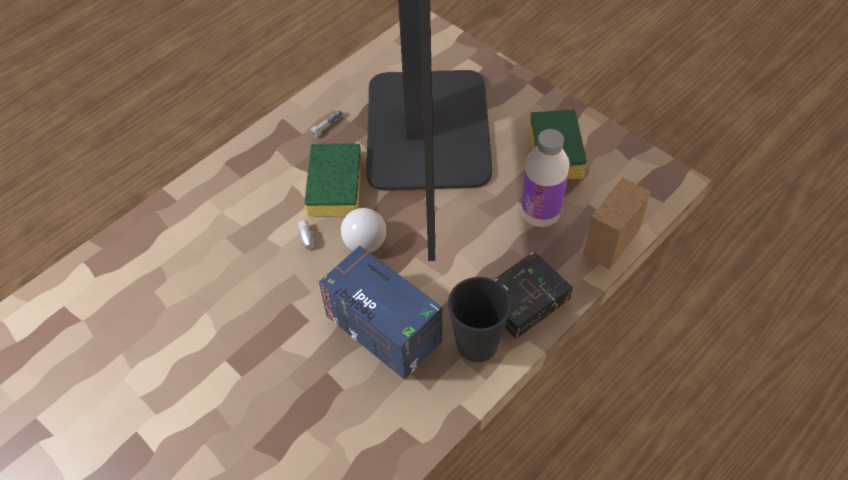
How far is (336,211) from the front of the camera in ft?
3.648

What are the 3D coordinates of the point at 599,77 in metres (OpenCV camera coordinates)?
(0.434, -0.402, 2.114)

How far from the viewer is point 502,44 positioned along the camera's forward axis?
7.194ft

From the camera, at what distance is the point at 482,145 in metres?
1.175

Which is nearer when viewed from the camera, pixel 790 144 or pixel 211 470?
pixel 211 470

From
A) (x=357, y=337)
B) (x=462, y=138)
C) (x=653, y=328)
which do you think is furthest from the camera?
(x=653, y=328)

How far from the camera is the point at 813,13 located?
7.329 ft

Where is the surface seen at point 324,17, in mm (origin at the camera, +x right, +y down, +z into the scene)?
(-264, -591, 2270)

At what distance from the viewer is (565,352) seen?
167.3 cm

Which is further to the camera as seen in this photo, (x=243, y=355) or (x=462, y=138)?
(x=462, y=138)

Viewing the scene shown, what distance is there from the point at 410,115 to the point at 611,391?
75.7 cm

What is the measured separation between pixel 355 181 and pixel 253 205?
14.1 cm

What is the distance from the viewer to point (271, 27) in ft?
7.388

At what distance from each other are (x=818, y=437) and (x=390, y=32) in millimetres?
1055

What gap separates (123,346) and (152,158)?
1.064 m

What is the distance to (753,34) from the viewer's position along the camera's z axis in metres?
2.192

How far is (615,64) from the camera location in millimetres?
2140
